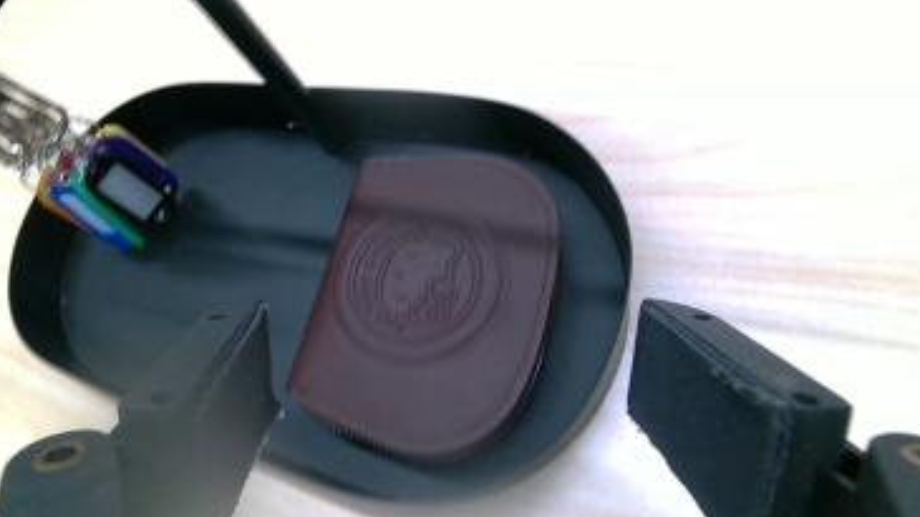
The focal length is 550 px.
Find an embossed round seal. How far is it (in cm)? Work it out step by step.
Pixel: (432, 311)
Edges: (336, 287), (500, 287)
Apparent size = 500 - 336 = 164 px
Real size: about 5.9 cm
Distance = focal length * real size / apparent size = 550 * 5.9 / 164 = 19.8 cm
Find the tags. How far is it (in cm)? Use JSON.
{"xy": [107, 187], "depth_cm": 24.6}
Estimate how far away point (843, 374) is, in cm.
16.3
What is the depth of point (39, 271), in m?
0.286
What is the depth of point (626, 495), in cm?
17.1
